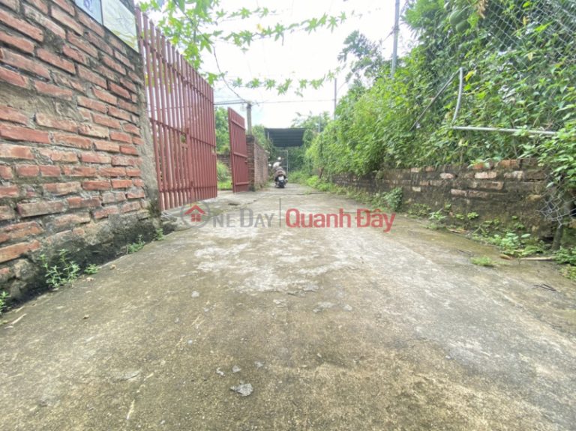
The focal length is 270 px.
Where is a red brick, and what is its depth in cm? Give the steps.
Pixel: (40, 208)
Opposite edges: (18, 211), (64, 206)
Size in pixels = sqrt((64 - 18)^2 + (211 - 206)^2) = 46 px
True size ≈ 17.7 cm
Distance = focal length * true size / size in pixels = 270 * 17.7 / 46 = 103.9 cm
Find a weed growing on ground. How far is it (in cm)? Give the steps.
Pixel: (60, 270)
Opposite edges: (44, 273), (79, 267)
Size in pixels = sqrt((79 - 44)^2 + (273 - 267)^2) = 36 px
True size ≈ 14.5 cm
Distance = focal length * true size / size in pixels = 270 * 14.5 / 36 = 108.8 cm
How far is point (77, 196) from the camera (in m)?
1.18
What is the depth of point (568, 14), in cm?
142.7
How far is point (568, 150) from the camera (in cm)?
124.0
